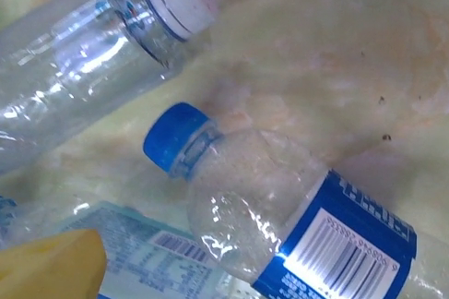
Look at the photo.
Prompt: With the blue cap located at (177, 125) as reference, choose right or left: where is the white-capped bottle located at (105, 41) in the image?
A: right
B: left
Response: B

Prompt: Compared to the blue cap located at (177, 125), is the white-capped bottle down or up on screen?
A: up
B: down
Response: A

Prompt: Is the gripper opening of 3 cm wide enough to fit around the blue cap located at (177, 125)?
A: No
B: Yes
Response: B

